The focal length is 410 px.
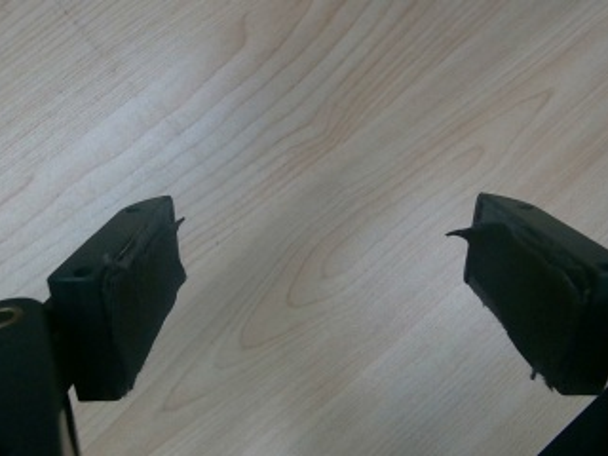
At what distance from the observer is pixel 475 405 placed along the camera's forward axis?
199 millimetres

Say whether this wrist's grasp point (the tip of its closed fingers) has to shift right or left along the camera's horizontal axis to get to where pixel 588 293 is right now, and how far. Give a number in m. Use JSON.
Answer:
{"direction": "right", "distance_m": 0.045}

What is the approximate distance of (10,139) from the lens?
200 mm

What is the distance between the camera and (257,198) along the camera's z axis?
0.670 ft

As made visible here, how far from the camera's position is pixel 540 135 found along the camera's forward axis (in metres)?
0.217

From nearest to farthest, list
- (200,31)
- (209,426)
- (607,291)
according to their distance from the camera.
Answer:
(607,291), (209,426), (200,31)

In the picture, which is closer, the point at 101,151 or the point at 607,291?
the point at 607,291

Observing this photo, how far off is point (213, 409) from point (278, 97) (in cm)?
15.6

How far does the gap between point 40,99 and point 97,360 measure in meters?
0.184

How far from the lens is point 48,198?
0.650 ft

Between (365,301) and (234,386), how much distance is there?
7.4 centimetres

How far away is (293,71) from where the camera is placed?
0.213 metres

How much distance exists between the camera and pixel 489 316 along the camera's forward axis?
0.671 ft

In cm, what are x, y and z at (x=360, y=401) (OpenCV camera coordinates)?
(2.7, 8.3, 19.6)

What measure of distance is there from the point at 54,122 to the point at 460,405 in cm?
24.4

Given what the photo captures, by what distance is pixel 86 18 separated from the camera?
0.689ft

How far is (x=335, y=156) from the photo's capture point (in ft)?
0.685

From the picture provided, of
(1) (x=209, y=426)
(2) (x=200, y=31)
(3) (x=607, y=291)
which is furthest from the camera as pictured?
(2) (x=200, y=31)

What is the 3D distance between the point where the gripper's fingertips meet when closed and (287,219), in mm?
97

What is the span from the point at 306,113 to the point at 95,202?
114mm

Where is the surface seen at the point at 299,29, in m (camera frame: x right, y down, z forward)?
(-0.003, -0.104, 0.216)

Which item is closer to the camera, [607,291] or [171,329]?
[607,291]

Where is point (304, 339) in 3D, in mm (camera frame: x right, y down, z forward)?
(0, 53, 198)

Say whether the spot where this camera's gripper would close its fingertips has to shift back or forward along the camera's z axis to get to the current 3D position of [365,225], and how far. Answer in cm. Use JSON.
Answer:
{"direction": "forward", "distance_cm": 9.8}

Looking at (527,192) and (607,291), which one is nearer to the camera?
(607,291)

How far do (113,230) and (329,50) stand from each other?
0.168 m

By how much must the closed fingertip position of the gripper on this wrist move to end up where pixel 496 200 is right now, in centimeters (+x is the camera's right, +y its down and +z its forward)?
(4.3, -0.2, -0.9)
